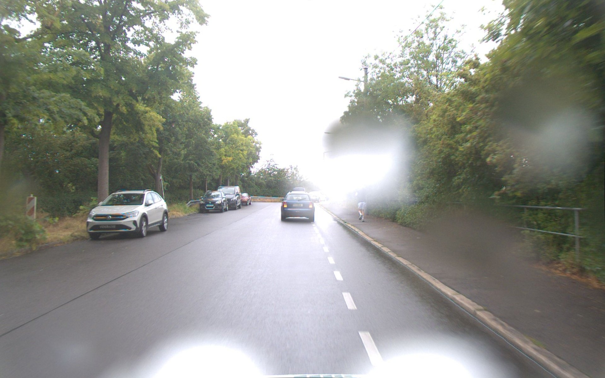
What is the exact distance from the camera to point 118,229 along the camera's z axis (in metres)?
16.1

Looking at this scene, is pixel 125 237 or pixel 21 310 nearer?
pixel 21 310

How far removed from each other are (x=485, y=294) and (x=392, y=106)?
1006 inches

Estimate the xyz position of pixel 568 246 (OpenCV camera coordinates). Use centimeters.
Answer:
(481, 107, 938)

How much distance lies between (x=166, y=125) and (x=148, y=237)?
43.9ft

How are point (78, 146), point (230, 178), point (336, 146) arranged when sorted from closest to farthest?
1. point (78, 146)
2. point (336, 146)
3. point (230, 178)

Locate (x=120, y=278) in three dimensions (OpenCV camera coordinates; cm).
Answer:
(-314, 149, 854)

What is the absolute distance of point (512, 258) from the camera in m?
10.7

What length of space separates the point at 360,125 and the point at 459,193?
14665 millimetres

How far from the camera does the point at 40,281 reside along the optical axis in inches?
340

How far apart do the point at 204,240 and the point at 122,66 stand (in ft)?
29.1

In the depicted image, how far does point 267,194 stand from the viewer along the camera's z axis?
78793 mm

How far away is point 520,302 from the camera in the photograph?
662cm

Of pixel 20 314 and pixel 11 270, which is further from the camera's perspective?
pixel 11 270

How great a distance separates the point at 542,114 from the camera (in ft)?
17.8

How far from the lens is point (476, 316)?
6356mm

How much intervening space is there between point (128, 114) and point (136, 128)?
6.27 ft

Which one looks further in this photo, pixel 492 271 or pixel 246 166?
pixel 246 166

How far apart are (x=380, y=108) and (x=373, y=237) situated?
1891 cm

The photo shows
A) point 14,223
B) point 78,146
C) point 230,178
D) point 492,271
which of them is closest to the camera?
point 492,271

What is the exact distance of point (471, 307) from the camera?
6.56 m

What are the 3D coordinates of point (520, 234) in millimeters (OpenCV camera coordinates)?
(4582, 1006, 10956)

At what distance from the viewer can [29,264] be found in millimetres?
10824
